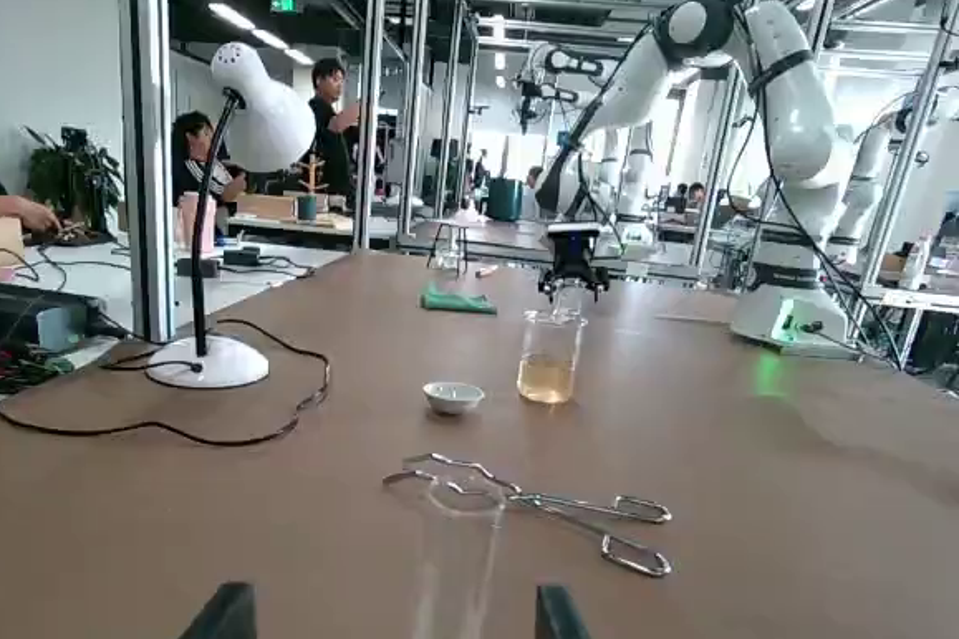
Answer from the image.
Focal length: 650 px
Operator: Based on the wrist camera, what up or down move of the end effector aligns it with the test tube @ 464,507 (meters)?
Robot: 0.027 meters up
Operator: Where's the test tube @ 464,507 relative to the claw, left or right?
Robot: right
